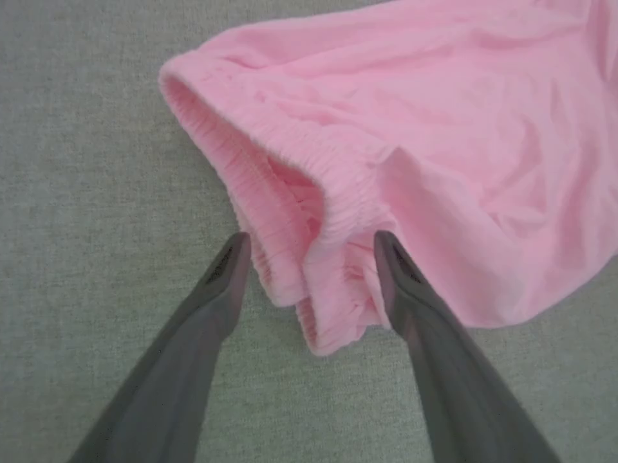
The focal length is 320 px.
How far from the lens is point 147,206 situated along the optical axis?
13.3cm

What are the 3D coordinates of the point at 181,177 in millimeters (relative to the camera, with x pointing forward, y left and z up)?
(138, 57, 24)

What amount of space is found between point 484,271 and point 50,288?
0.182 meters

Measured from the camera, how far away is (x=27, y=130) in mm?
130

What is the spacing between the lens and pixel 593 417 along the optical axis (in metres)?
0.166

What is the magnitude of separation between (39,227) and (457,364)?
154 mm

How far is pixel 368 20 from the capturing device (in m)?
0.157

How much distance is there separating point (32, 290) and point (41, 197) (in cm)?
3.8

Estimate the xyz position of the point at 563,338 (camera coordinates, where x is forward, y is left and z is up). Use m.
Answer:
(0.172, -0.136, -0.058)

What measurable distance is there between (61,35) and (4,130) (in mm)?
54

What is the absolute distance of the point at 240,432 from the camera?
0.127 meters

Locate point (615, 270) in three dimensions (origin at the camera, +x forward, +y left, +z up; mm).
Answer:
(187, -181, -23)

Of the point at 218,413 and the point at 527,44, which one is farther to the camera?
the point at 527,44

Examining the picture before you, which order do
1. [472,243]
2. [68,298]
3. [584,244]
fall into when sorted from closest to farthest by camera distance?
[68,298]
[472,243]
[584,244]

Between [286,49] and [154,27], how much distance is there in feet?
0.230

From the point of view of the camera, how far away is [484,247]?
145 mm

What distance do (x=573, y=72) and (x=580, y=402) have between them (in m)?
0.195

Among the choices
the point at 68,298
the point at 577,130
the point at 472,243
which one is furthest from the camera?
the point at 577,130

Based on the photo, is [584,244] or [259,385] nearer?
[259,385]

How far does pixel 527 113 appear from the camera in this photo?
7.09 inches

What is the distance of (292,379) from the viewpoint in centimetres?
13.4

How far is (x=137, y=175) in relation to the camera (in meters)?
0.134
